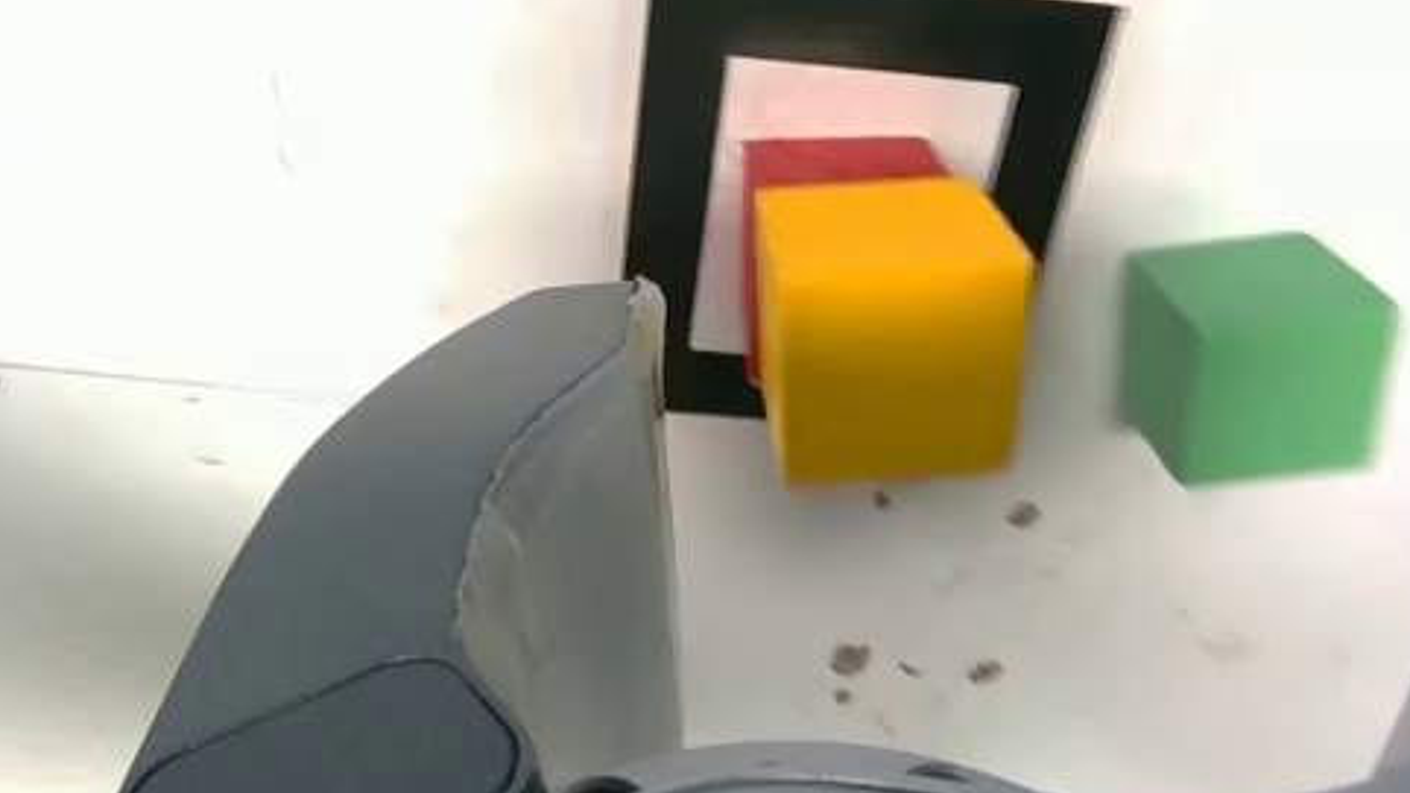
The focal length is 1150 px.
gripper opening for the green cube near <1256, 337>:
0.056 m
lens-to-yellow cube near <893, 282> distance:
0.179 m
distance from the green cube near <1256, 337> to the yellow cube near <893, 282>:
0.098 m
